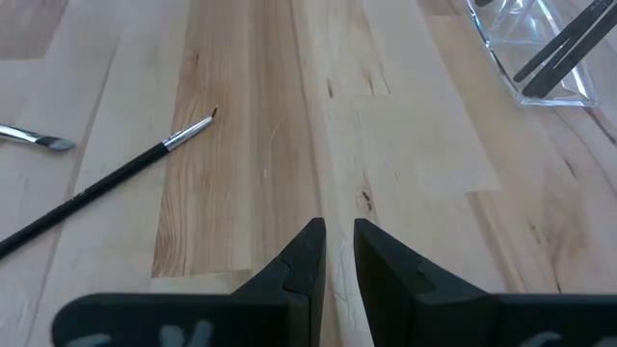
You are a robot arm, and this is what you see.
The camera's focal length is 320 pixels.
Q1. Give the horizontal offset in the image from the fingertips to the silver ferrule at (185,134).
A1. Estimate: 7.8 centimeters to the left.

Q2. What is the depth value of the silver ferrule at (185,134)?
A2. Maybe 17.1 centimeters.

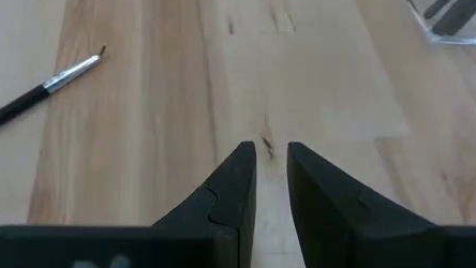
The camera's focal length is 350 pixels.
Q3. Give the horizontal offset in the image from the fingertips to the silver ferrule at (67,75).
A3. Estimate: 9.5 centimeters to the left.

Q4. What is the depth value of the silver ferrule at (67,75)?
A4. Maybe 17.1 centimeters.

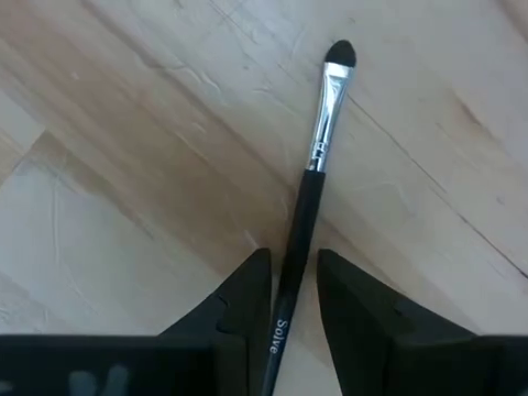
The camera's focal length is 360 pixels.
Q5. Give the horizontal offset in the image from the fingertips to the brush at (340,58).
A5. Estimate: 1.2 centimeters to the right.

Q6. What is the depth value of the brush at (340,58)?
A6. Maybe 10.0 centimeters.

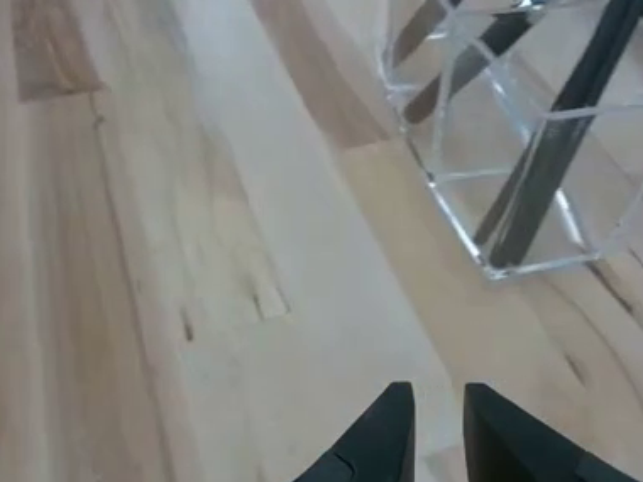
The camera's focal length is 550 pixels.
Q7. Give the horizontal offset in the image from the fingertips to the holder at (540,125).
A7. Estimate: 4.4 centimeters to the right.

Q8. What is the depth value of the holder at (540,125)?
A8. Maybe 19.3 centimeters.

